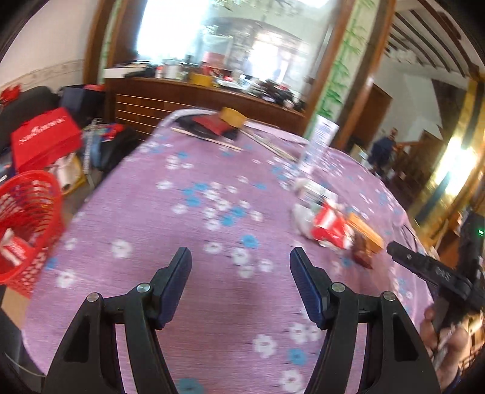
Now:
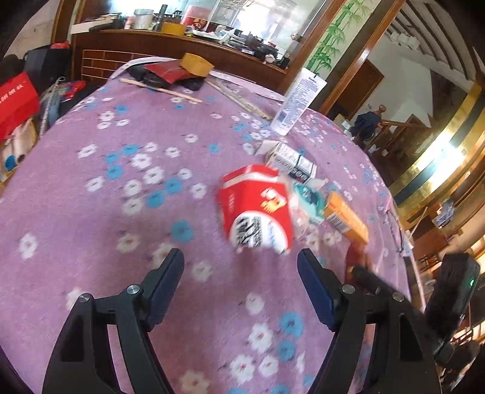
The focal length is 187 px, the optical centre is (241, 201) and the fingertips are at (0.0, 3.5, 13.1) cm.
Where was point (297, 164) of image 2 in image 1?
[322, 194]
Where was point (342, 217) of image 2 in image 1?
[360, 230]
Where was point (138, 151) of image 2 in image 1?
[207, 187]
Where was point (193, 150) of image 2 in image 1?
[246, 188]
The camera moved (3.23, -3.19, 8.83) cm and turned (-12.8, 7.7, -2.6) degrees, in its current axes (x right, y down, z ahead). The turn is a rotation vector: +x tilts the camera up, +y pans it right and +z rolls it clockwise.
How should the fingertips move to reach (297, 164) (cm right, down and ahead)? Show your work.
In image 1: (322, 194)
Lens distortion: small
Without the rotation = (322, 194) rotated by (12.8, -7.7, 2.6) degrees = (297, 156)
Disparity in y = 156 - 164 = -8 px, too small to triangulate
Estimated depth ≈ 27.1 cm
Right of the camera ≈ 8.6 cm
Down from the camera ≈ -5.6 cm
From the fingertips = (right, down, depth) - fingertips = (8.6, -5.6, 27.1) - (0.0, 3.5, 13.1) = (8.6, -9.1, 14.0) cm
Would closing now pinch that exact spot? no
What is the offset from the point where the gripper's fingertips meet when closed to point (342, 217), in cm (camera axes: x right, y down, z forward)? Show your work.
In image 1: (360, 230)
Lens distortion: too large to triangulate
Estimated depth ≈ 25.8 cm
Right of the camera ≈ 15.8 cm
Down from the camera ≈ 2.5 cm
From the fingertips = (right, down, depth) - fingertips = (15.8, 2.5, 25.8) - (0.0, 3.5, 13.1) = (15.8, -1.0, 12.7) cm
Would closing now pinch that exact spot? no
